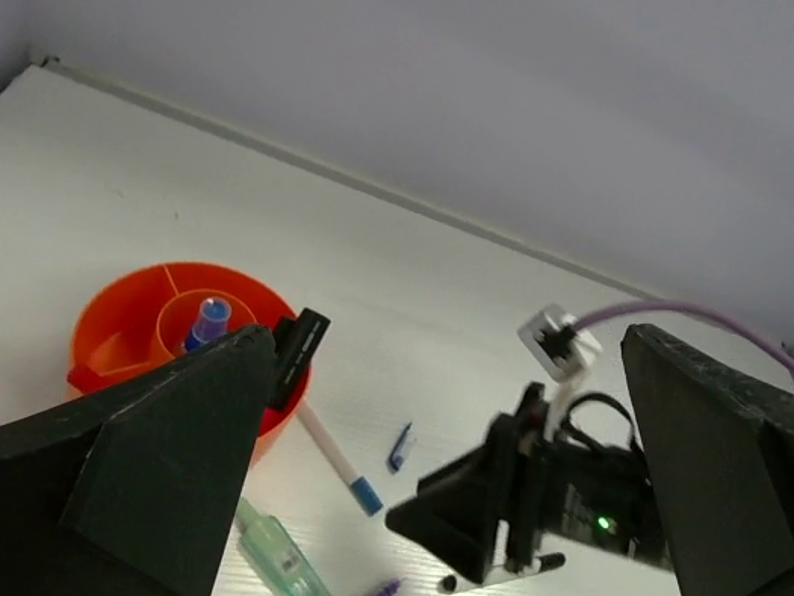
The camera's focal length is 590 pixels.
> Estimate the straight-line distance from the gripper tips to the bottle seen at (279, 560).
(A) 15.5 cm (B) 3.2 cm (C) 7.0 cm (D) 34.1 cm
(D)
